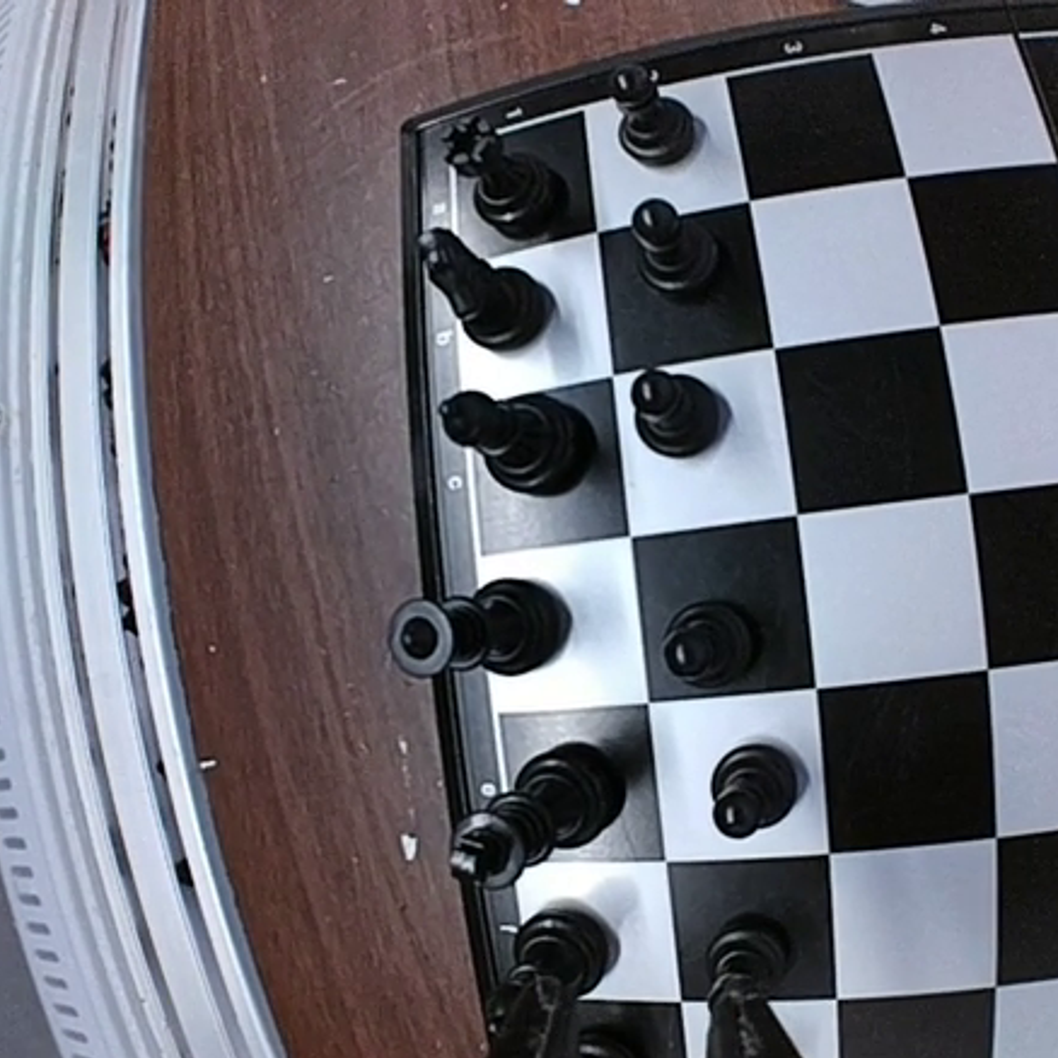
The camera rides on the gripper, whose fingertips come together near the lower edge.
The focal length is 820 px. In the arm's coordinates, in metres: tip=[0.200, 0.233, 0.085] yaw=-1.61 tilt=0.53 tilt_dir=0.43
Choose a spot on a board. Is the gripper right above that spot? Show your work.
Board: pixel (1037, 336)
Where the gripper would land: (719, 874)
Gap right in the image ≈ 0.063 m
Gap up in the image ≈ 0.099 m
Image right, in the arm's axes = (cos(yaw), sin(yaw)) = (cos(-1.61), sin(-1.61)) = (-0.039, -0.999)
Image up, in the arm's axes = (-sin(yaw), cos(yaw)) = (0.999, -0.039)
Move = gap right × image right + gap up × image up = 0.063 × (-0.039, -0.999) + 0.099 × (0.999, -0.039) = (0.096, -0.067) m
New position = tip + move = (0.200, 0.233) + (0.096, -0.067) = (0.296, 0.166) m
Distance to move = √(0.096² + (-0.067)²) = 0.117 m
Lined up (within 0.02 m)? 0.117 ≥ 0.02, so no
